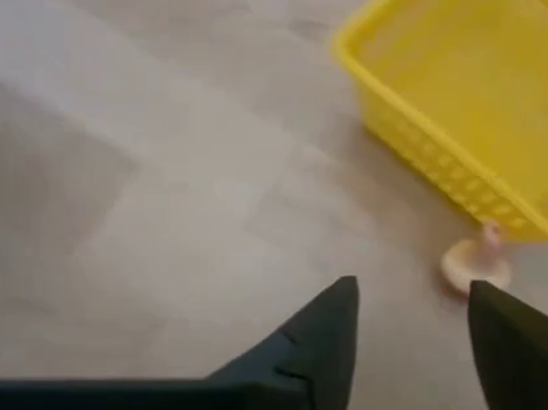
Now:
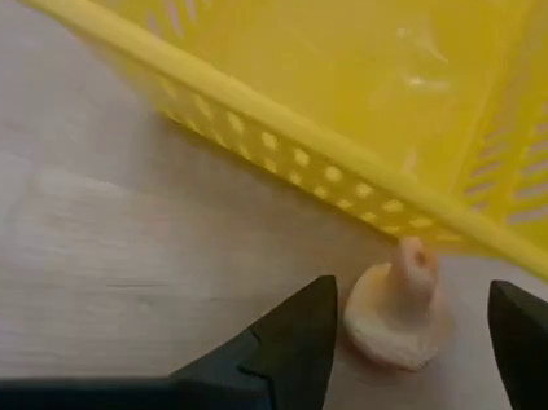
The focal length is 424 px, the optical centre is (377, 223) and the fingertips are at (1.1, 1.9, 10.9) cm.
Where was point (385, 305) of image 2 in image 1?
[470, 259]
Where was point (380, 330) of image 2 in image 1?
[465, 272]
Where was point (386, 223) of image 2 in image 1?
[480, 212]
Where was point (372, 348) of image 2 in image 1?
[457, 282]
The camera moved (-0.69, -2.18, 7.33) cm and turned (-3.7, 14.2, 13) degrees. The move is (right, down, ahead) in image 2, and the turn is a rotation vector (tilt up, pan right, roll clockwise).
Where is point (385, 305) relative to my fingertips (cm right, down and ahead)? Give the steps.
Match in image 1: (470, 259)
Lens distortion: small
Corrected for the turn = (470, 259) rotated by (3.7, -14.2, -13) degrees = (367, 222)
Parallax in y = 222 − 305 = -83 px
Pixels from centre = 222 − 223 = -1 px
Depth = (focal length × move down − pixels from centre × move ahead) ÷ parallax = (424 × (-2.18) − (-1) × 7.33) ÷ (-83) = (-924.32 − (-7.33)) ÷ (-83) = -916.99 ÷ (-83) = 11.0 cm
Right of the camera = (x − centre x) × depth ÷ focal length = (385 − 377) × 11.0 ÷ 424 = 0.2 cm
Down from the camera = (y − centre y) × depth ÷ focal length = (305 − 223) × 11.0 ÷ 424 = 2.1 cm
Offset = (right, down, depth) − fingertips = (0.2, 2.1, 11.0) − (1.1, 1.9, 10.9) = (-0.9, 0.2, 0.1) cm
Between the fingers? yes
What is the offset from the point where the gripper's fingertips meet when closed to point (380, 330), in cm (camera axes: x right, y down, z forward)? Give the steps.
Match in image 1: (465, 272)
Lens distortion: small
Corrected for the turn = (465, 272) rotated by (3.7, -14.2, -13) degrees = (365, 235)
Parallax in y = 235 − 330 = -95 px
Pixels from centre = 235 − 223 = 12 px
Depth = (focal length × move down − pixels from centre × move ahead) ÷ parallax = (424 × (-2.18) − 12 × 7.33) ÷ (-95) = (-924.32 − 87.96) ÷ (-95) = -1012.28 ÷ (-95) = 10.7 cm
Right of the camera = (x − centre x) × depth ÷ focal length = (380 − 377) × 10.7 ÷ 424 = 0.1 cm
Down from the camera = (y − centre y) × depth ÷ focal length = (330 − 223) × 10.7 ÷ 424 = 2.7 cm
Offset = (right, down, depth) − fingertips = (0.1, 2.7, 10.7) − (1.1, 1.9, 10.9) = (-1.0, 0.8, -0.2) cm
Between the fingers? yes
